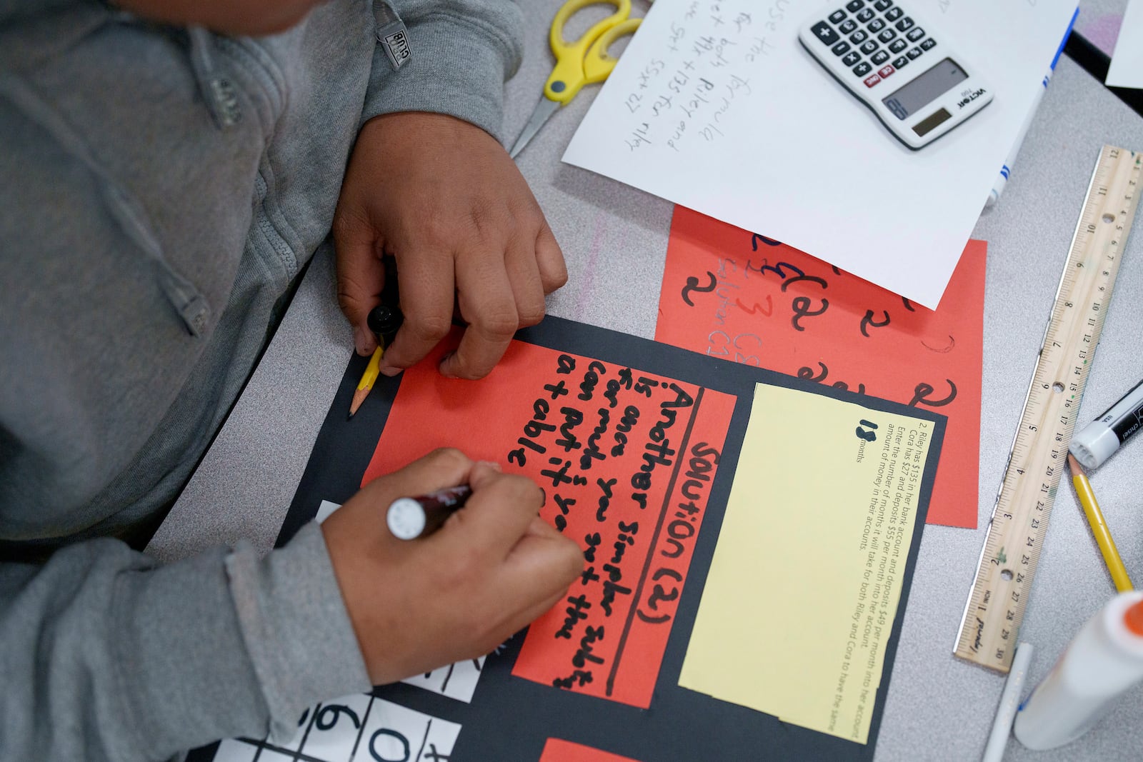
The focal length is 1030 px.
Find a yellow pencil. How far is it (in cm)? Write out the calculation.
Pixel: (1099, 527)
Opposite edges: (1069, 453), (1126, 590)
Apparent size = sqrt((1126 - 1069)**2 + (590 - 453)**2) = 148 px
Physical size ~ 8.3 cm
Distance = focal length * physical size / apparent size = 1030 * 8.3 / 148 = 57.8 cm
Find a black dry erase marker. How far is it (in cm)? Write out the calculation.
Pixel: (424, 512)
Opposite edges: (388, 527), (471, 491)
Apparent size = sqrt((471 - 388)**2 + (527 - 491)**2) = 90 px
Physical size ~ 4.5 cm
Distance = focal length * physical size / apparent size = 1030 * 4.5 / 90 = 51.5 cm
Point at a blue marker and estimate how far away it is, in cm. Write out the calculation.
Pixel: (1028, 123)
Opposite edges: (989, 206), (1078, 9)
Apparent size = sqrt((1078 - 989)**2 + (206 - 9)**2) = 216 px
Physical size ~ 13.7 cm
Distance = focal length * physical size / apparent size = 1030 * 13.7 / 216 = 65.3 cm
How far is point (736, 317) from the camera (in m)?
0.633
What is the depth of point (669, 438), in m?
0.597
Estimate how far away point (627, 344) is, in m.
0.626
